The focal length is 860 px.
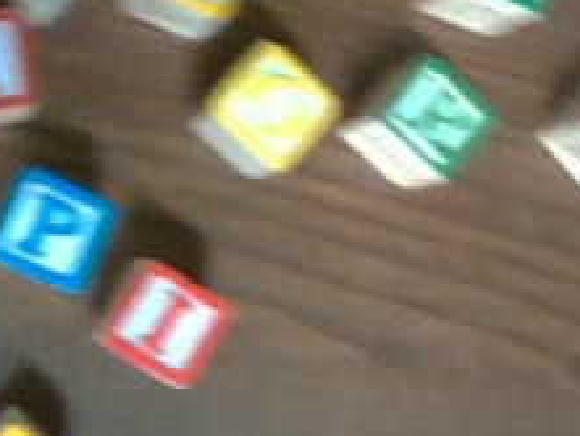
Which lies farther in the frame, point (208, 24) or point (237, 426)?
point (237, 426)

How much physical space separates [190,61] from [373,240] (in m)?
0.09

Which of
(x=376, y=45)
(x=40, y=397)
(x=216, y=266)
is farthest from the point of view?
(x=376, y=45)

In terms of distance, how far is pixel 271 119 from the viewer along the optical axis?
274 mm

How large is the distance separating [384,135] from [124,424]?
0.13 metres

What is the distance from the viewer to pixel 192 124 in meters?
0.29

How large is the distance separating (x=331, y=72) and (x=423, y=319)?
3.69 inches

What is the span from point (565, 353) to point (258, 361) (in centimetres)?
11.8

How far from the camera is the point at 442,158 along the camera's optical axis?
0.966 feet

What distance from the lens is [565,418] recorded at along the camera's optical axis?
13.43 inches

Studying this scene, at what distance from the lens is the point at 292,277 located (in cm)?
30.6

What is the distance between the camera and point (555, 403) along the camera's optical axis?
0.34 m

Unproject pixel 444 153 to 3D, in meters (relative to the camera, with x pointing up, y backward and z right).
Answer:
(0.020, -0.294, 0.047)

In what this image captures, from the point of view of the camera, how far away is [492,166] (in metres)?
0.33

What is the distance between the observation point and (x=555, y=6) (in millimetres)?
344

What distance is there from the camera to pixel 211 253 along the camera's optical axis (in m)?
0.30

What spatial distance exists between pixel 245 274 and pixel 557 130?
123 millimetres

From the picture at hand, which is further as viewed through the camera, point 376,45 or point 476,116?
point 376,45

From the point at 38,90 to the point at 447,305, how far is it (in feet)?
0.54

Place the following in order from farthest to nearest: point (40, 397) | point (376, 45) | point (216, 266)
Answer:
point (376, 45) > point (216, 266) > point (40, 397)

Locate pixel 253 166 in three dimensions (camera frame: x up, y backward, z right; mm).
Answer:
(16, -286, -13)

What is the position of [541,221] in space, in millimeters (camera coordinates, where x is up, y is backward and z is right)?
(-3, -340, 89)

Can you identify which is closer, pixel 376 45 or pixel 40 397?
pixel 40 397
